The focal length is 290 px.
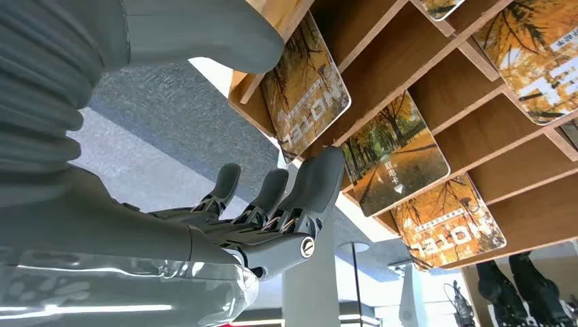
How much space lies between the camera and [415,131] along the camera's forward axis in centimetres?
15.6

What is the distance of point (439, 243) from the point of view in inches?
6.80

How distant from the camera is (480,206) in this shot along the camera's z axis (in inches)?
6.36

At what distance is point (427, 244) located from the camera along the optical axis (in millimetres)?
177

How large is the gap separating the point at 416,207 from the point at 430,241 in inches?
0.85

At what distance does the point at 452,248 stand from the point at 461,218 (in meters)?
0.018

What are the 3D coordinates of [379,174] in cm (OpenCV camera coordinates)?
(5.2, 0.4, 16.8)

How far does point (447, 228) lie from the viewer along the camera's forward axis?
0.561 ft

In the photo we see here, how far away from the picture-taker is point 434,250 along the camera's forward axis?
0.570ft

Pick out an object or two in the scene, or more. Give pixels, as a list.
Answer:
- rack [403, 68]

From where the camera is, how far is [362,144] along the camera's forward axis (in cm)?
17.9

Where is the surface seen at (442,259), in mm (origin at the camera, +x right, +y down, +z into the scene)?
(90, 54, 171)

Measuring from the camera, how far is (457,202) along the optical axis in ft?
0.554

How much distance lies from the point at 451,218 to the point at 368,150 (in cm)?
6.2
